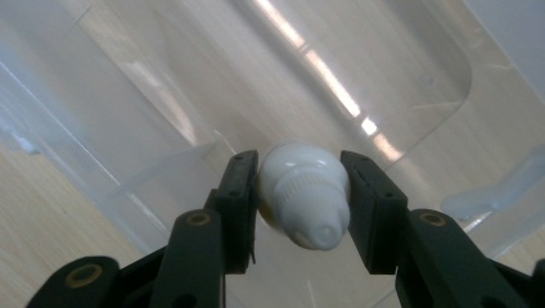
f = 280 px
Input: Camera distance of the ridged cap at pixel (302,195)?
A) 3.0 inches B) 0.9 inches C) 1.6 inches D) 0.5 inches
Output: A
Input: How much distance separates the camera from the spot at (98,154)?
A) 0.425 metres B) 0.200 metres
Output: B
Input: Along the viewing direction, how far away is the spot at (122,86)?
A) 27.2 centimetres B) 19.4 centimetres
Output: B
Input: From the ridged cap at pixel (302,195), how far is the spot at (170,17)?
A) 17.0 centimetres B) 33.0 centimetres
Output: A
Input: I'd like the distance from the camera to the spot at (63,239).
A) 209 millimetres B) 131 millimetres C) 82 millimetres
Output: A
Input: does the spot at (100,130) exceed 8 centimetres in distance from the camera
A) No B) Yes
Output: B
